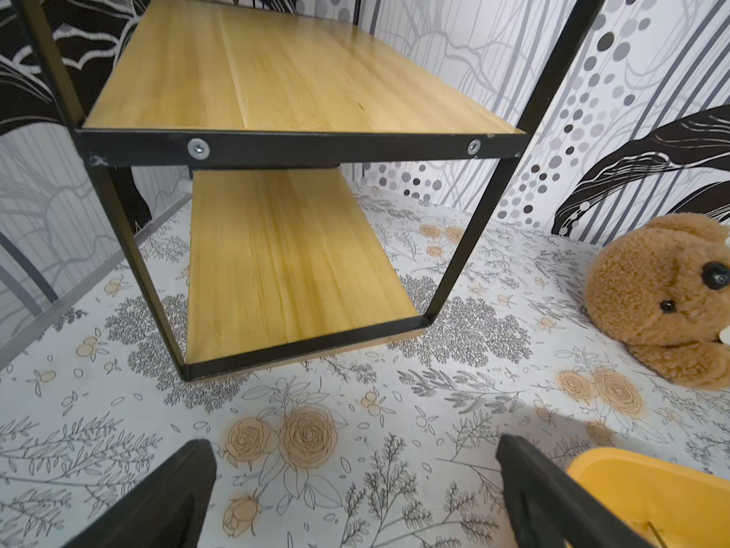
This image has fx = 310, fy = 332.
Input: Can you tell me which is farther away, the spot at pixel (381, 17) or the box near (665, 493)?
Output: the spot at pixel (381, 17)
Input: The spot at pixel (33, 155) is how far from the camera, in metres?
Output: 0.25 m
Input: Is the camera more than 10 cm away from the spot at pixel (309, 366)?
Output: yes
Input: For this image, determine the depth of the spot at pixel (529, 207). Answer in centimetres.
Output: 48 cm
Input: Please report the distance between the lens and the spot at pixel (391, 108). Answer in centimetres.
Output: 17 cm
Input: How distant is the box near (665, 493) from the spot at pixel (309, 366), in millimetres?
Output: 233 mm
